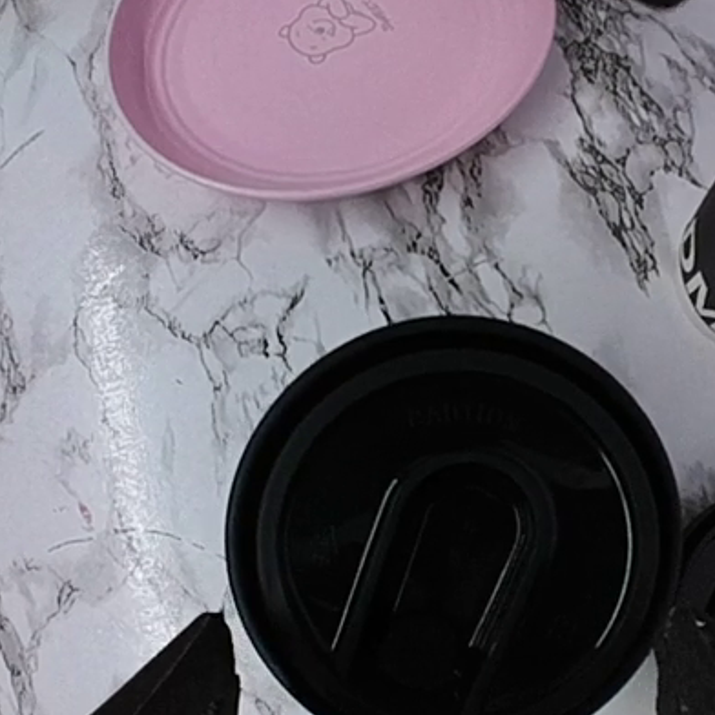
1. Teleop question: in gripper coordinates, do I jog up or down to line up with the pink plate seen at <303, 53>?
Up
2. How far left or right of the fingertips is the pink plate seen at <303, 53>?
Left 61 millimeters
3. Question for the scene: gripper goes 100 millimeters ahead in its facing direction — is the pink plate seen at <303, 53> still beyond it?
Yes
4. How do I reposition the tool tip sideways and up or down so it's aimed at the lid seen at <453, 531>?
Right 1 millimeter / up 2 millimeters
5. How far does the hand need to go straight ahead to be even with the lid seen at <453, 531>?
27 millimeters
